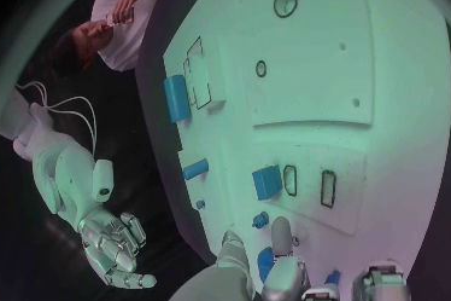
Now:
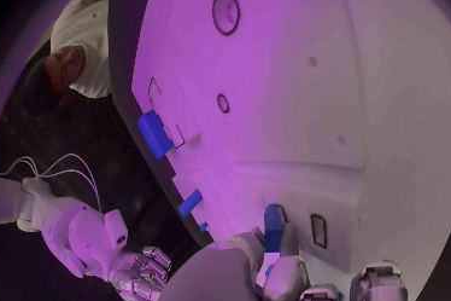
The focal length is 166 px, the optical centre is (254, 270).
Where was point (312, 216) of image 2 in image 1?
[324, 173]
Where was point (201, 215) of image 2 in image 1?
[200, 191]
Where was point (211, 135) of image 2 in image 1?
[237, 100]
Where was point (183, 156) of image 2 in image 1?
[198, 127]
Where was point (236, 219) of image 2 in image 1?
[238, 192]
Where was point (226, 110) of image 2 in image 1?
[262, 75]
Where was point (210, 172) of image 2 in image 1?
[223, 139]
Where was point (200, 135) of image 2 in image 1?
[224, 103]
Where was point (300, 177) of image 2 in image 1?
[317, 137]
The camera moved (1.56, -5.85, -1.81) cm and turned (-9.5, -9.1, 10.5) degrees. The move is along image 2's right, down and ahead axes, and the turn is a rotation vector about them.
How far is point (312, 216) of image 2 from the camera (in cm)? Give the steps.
Same point in image 1: (324, 173)
Lens distortion: too large to triangulate
Depth ~ 11.4 cm
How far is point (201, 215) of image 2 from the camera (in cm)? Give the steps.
Same point in image 1: (200, 191)
Lens distortion: too large to triangulate
Depth ~ 28.9 cm
